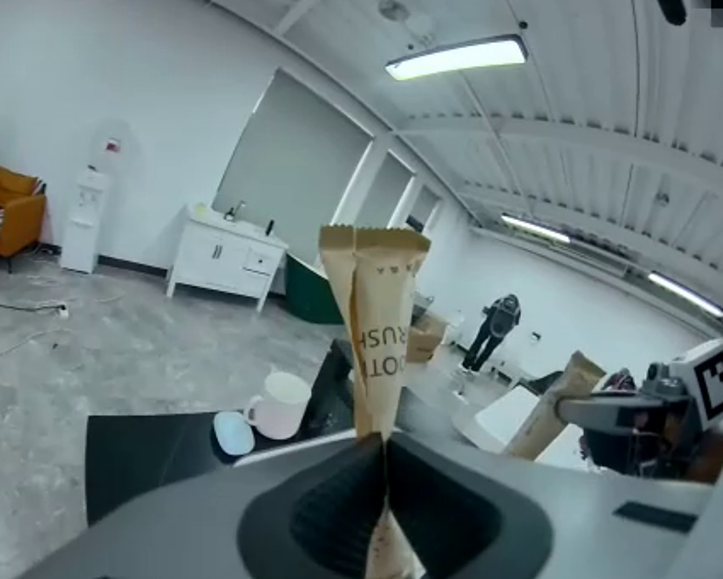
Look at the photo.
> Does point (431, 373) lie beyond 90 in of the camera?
Yes
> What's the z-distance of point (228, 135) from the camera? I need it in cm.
It's about 229.3 cm away.
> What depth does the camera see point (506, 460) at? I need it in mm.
Its depth is about 69 mm.
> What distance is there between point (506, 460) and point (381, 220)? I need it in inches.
My estimate is 162.3 in.
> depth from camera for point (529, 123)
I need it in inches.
About 74.5 in from the camera.
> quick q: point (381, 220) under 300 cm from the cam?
No
